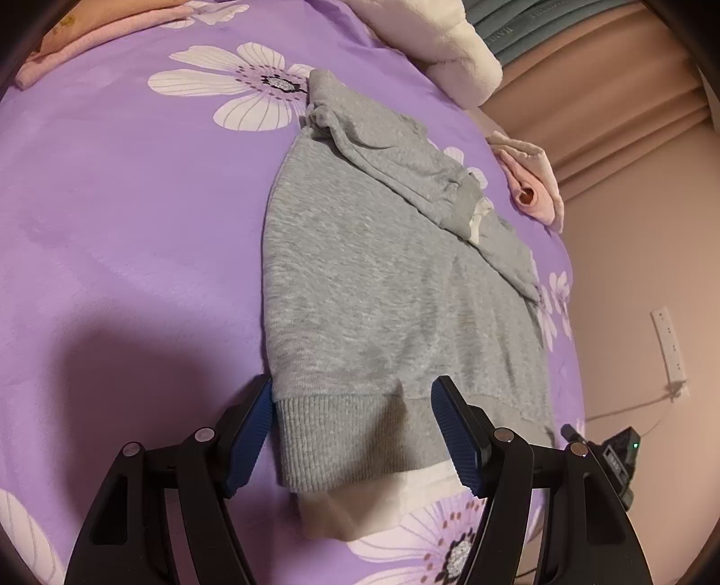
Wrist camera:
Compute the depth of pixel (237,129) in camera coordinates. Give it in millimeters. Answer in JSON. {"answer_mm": 152}
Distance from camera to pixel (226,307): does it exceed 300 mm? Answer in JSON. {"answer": false}
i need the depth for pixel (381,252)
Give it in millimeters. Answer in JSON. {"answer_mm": 189}
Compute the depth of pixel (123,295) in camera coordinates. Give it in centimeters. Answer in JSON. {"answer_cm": 8.2}
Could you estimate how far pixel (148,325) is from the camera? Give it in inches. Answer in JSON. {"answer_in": 3.4}
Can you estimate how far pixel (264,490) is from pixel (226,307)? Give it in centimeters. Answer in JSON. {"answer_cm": 7.9}
